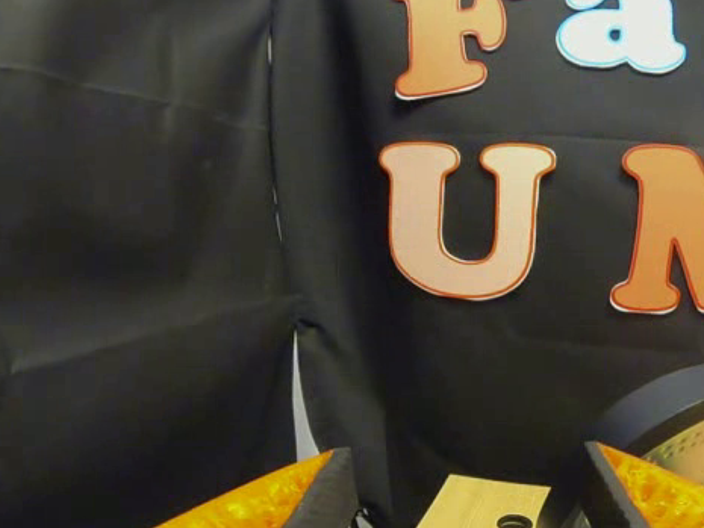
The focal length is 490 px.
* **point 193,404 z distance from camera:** 78.8 centimetres
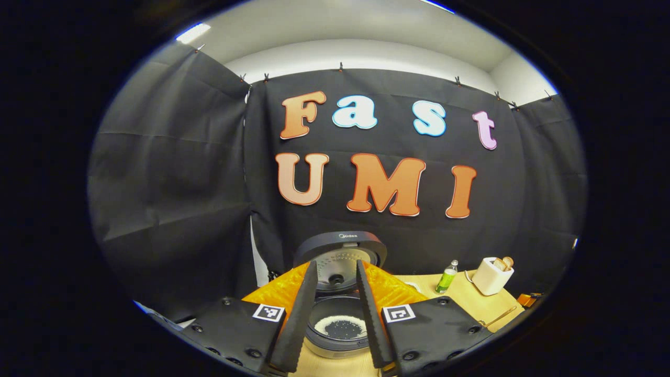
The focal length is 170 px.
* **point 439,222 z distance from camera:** 74.1 centimetres
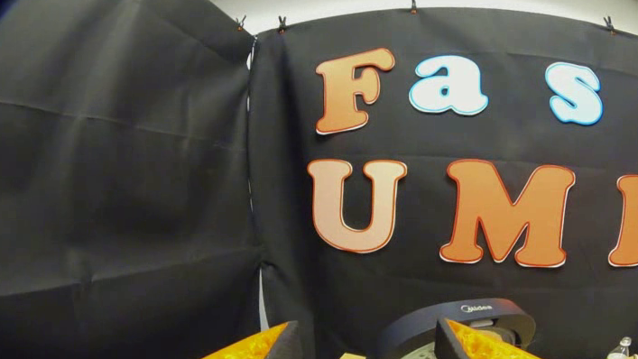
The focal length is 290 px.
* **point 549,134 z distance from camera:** 61.5 centimetres
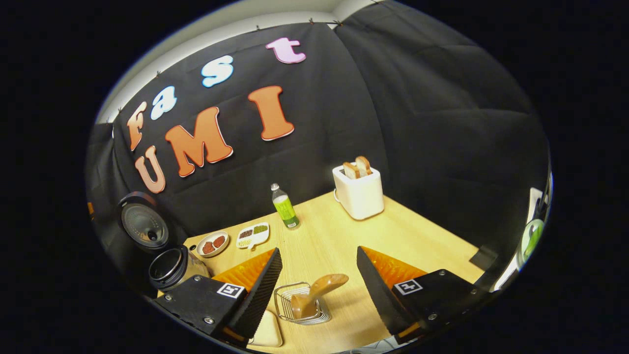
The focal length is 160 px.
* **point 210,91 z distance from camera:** 54.0 centimetres
